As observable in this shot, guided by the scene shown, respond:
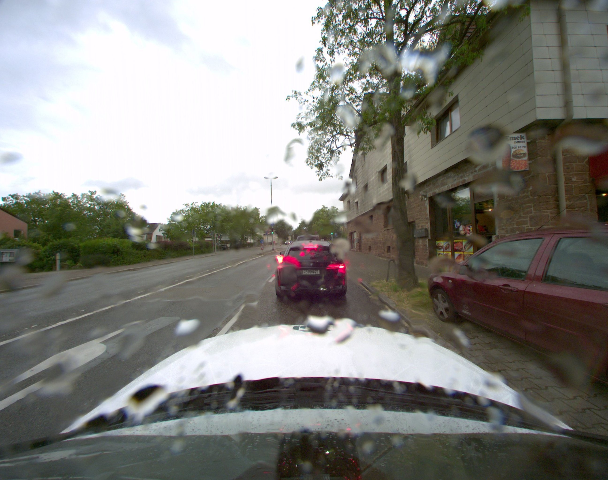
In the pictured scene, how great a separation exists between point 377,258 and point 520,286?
12.9m

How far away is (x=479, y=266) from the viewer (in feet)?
10.4

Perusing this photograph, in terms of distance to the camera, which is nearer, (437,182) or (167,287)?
(167,287)

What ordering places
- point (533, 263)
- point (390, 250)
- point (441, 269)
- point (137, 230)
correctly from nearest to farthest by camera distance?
point (533, 263), point (441, 269), point (390, 250), point (137, 230)

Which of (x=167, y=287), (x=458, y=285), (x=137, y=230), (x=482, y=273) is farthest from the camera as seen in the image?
(x=137, y=230)

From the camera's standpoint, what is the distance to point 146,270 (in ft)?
46.4

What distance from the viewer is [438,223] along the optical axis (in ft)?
31.4

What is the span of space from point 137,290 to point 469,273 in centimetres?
884

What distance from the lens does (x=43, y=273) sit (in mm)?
14092

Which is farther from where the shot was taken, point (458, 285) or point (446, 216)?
point (446, 216)

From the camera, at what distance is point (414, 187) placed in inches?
427

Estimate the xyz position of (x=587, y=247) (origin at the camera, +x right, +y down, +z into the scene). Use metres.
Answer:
(2.54, 0.08, 2.06)

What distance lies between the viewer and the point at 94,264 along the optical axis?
16086 mm

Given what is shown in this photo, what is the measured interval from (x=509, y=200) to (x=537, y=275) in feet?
16.2

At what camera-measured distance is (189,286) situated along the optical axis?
7.92 meters

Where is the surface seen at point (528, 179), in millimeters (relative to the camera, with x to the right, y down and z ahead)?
(5304, -1413, 5485)

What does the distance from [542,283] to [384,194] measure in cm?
1257

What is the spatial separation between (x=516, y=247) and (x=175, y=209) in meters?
62.8

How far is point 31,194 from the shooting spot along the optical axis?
50494 millimetres

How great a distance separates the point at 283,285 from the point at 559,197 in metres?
6.59

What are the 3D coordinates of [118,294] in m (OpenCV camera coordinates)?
(-5.78, 1.67, 6.91)

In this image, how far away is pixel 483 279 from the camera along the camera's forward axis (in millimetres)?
2962
